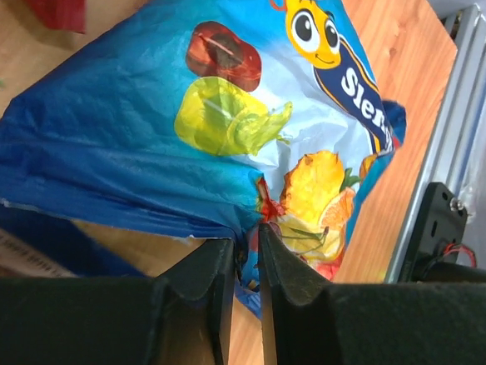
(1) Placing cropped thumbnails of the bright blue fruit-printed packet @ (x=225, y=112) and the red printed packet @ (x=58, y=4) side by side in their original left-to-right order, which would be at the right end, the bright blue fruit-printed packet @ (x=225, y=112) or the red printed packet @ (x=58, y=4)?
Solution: the bright blue fruit-printed packet
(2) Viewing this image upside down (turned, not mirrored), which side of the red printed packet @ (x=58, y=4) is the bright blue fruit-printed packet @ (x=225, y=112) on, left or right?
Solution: left
